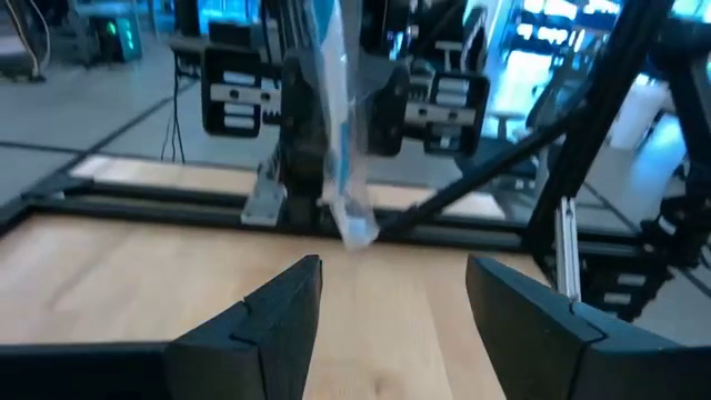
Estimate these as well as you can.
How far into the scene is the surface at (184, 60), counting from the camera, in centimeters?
Approx. 91 centimeters.
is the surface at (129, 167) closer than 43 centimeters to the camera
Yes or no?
No.
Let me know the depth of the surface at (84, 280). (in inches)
Approx. 16 inches.
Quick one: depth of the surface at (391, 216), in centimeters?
Approx. 54 centimeters.
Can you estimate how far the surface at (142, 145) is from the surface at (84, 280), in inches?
Approx. 96 inches.
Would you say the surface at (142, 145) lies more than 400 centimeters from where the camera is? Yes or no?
No.
